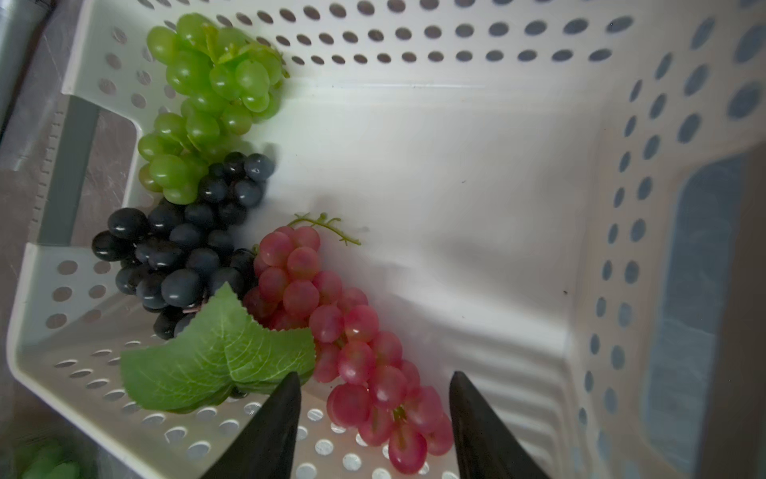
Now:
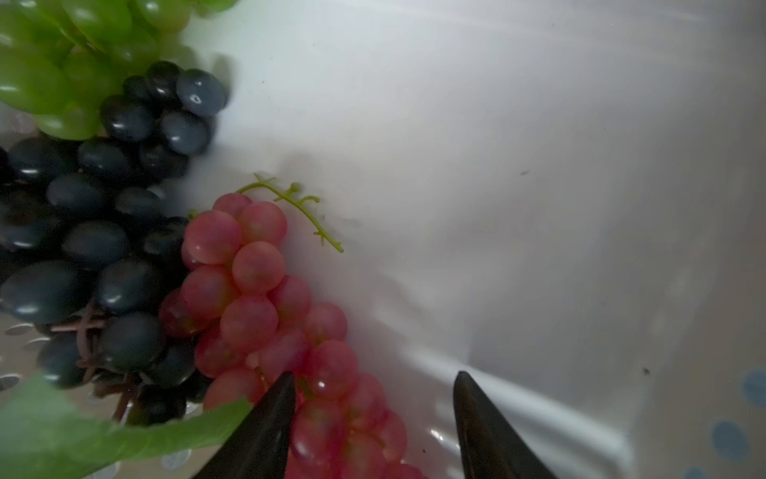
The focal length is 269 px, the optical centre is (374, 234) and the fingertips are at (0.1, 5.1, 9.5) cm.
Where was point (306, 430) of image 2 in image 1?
[350, 360]
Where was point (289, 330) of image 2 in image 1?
[328, 304]
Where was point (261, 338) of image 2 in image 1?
[310, 306]
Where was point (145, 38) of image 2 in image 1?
[223, 140]
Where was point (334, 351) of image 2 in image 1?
[362, 310]
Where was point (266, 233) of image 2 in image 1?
[307, 245]
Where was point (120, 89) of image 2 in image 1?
[207, 172]
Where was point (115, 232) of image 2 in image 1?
[213, 254]
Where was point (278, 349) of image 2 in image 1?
[322, 315]
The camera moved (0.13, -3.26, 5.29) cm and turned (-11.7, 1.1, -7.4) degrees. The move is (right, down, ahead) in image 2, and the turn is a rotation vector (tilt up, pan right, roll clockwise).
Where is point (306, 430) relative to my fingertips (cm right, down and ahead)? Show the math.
Same point in image 1: (350, 360)
Lens distortion: small
With the camera's turn undone = (350, 360) rotated by (11.7, -1.1, 7.4) degrees = (335, 294)
Parallax in y = 294 - 430 = -136 px
Pixels from centre = 294 - 234 = 60 px
Depth = (focal length * move down - pixels from centre * move ahead) / parallax = (269 * (-3.26) - 60 * 5.29) / (-136) = (-876.94 - 317.4) / (-136) = -1194.34 / (-136) = 8.8 cm
Right of the camera: about -2.2 cm
Down from the camera: about 6.0 cm
Offset = (right, down, depth) - fingertips = (-2.2, 6.0, 8.8) - (0.1, 5.1, 9.5) = (-2.3, 0.9, -0.7) cm
Between the fingers? maybe
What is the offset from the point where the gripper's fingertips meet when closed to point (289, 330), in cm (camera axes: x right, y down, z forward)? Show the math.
Same point in image 1: (328, 304)
Lens distortion: small
With the camera's turn undone = (328, 304) rotated by (11.7, -1.1, 7.4) degrees = (319, 241)
Parallax in y = 241 - 330 = -89 px
Pixels from centre = 241 - 234 = 7 px
Depth = (focal length * move down - pixels from centre * move ahead) / parallax = (269 * (-3.26) - 7 * 5.29) / (-89) = (-876.94 - 37.03) / (-89) = -913.97 / (-89) = 10.3 cm
Right of the camera: about -3.3 cm
Down from the camera: about 3.4 cm
Offset = (right, down, depth) - fingertips = (-3.3, 3.4, 10.3) - (0.1, 5.1, 9.5) = (-3.4, -1.7, 0.8) cm
Between the fingers? maybe
